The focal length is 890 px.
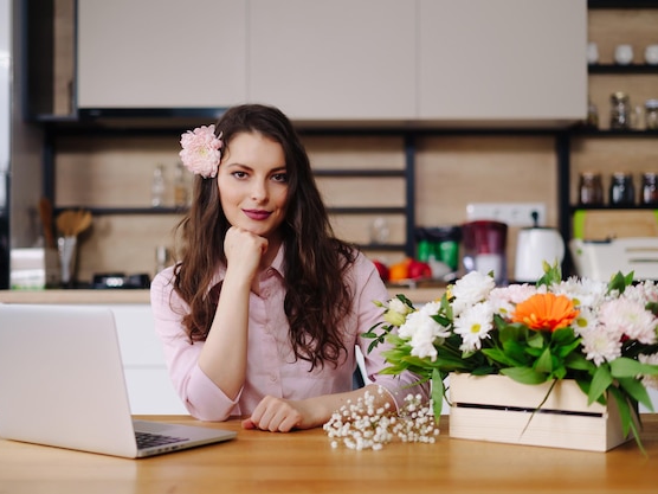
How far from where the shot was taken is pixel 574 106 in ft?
11.4

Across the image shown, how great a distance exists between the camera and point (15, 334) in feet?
3.85

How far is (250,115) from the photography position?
179 centimetres

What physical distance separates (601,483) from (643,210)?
294 centimetres

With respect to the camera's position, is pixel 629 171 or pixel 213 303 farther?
pixel 629 171

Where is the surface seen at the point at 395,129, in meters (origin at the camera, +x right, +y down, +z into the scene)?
(0.28, -0.49, 3.76)

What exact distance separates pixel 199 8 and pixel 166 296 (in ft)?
6.49

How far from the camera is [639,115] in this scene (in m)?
3.82

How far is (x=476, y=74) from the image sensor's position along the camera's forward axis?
3.45 meters

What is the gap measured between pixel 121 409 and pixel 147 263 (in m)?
2.80

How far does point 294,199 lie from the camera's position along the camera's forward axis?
1796mm

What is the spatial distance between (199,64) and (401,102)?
2.61 ft

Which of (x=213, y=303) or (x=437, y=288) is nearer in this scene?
(x=213, y=303)

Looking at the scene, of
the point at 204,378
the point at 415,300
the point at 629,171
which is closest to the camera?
the point at 204,378

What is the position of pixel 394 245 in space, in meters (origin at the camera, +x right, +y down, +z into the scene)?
(0.28, 0.00, 3.77)

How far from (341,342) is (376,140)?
6.86 ft

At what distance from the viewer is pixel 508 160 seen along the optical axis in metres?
3.82

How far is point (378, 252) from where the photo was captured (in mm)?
3802

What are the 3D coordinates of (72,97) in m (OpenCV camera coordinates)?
(-1.06, -0.62, 3.69)

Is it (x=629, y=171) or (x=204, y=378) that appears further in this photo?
(x=629, y=171)

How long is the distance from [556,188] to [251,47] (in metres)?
1.42

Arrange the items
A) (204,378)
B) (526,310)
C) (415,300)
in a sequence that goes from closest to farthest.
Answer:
1. (526,310)
2. (204,378)
3. (415,300)

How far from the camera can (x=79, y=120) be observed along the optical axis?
3.57m
